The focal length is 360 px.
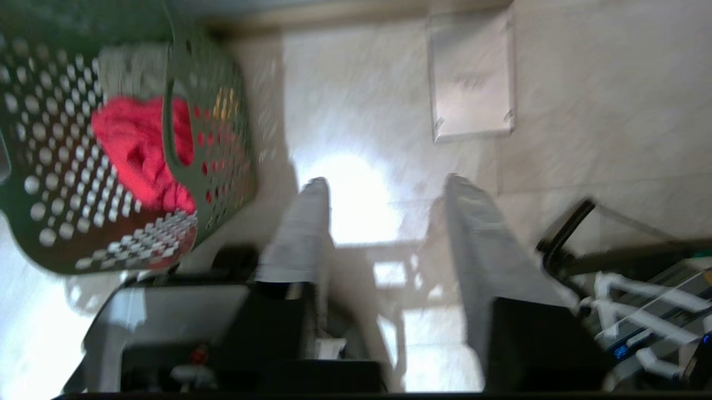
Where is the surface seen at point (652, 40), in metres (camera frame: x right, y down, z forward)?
(0.530, -0.292, 0.637)

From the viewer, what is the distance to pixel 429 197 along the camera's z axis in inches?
28.66

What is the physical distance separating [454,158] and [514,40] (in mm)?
241

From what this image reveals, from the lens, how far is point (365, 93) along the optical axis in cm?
70.1

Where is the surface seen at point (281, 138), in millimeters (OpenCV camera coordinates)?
(-157, -130, 728)

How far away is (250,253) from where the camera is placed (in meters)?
0.738

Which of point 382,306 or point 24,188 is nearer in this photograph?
point 24,188

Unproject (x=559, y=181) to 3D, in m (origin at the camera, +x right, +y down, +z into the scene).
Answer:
(0.394, -0.040, 0.698)

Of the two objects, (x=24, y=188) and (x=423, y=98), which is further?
(x=423, y=98)

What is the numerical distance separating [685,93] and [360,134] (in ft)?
1.975

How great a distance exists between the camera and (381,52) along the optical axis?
684mm

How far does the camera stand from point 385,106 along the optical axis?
27.65 inches

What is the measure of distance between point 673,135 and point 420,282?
21.79 inches

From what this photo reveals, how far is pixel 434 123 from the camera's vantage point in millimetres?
699

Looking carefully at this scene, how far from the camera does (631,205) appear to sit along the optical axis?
0.690 meters

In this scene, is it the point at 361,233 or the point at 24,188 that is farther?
the point at 361,233

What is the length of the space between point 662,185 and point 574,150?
0.181 m

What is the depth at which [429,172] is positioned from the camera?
0.718 meters

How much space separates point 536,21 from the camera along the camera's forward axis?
65.0 centimetres

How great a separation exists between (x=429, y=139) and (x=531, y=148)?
197mm

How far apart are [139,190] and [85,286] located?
396 mm
